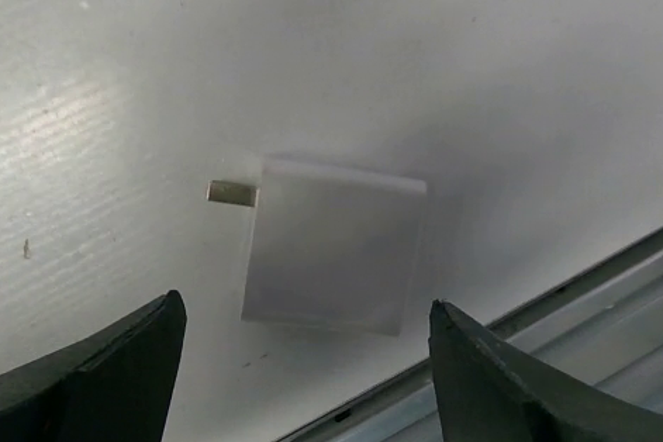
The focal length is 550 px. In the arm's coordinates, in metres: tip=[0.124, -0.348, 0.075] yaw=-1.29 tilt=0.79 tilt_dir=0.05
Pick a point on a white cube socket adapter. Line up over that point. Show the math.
White cube socket adapter: at (337, 231)
Going straight down, the gripper lands at: (287, 287)
Gap right in the picture ≈ 0.016 m
Gap up in the picture ≈ 0.019 m
Picture right, in the arm's axes = (cos(yaw), sin(yaw)) = (cos(-1.29), sin(-1.29)) = (0.277, -0.961)
Picture up, in the arm's axes = (-sin(yaw), cos(yaw)) = (0.961, 0.277)
Move = gap right × picture right + gap up × picture up = 0.016 × (0.277, -0.961) + 0.019 × (0.961, 0.277) = (0.023, -0.010) m
New position = tip + move = (0.124, -0.348) + (0.023, -0.010) = (0.147, -0.358) m
Length of the move = √(0.023² + (-0.010)²) = 0.025 m
Lined up before the move (within 0.02 m)? 0.025 ≥ 0.02, so no
